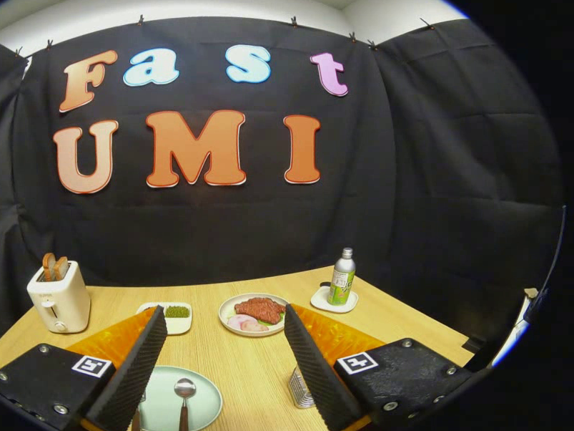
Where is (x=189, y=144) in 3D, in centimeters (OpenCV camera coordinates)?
(-33.6, -29.7, 75.1)

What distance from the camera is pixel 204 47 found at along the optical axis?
726 mm

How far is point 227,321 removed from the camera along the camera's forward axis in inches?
20.46

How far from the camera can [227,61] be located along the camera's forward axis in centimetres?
77.4

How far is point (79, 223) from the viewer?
62.6 centimetres

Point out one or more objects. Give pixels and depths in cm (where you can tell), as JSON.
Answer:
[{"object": "fork", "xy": [136, 419]}, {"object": "small white dish", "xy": [169, 316]}, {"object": "wire cutlery holder", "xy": [300, 388]}, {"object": "green bottle", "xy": [342, 278], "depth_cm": 60.8}, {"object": "pale green plate", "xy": [198, 398]}, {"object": "white toaster", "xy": [58, 300], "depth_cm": 28.9}]

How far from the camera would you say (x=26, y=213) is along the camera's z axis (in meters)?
0.494

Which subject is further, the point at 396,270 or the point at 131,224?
the point at 396,270

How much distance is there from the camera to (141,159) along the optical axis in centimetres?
69.5

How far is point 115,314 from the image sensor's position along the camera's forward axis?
45.5 centimetres

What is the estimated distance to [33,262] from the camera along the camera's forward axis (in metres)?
0.516

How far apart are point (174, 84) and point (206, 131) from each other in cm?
27.9

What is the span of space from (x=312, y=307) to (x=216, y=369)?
346 millimetres

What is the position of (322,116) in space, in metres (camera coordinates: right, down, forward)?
(0.185, -0.498, 0.961)

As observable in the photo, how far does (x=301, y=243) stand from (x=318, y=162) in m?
0.388

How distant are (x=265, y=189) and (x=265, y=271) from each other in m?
0.379

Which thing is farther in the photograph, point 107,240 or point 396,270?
point 396,270

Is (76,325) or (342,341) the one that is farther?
(76,325)
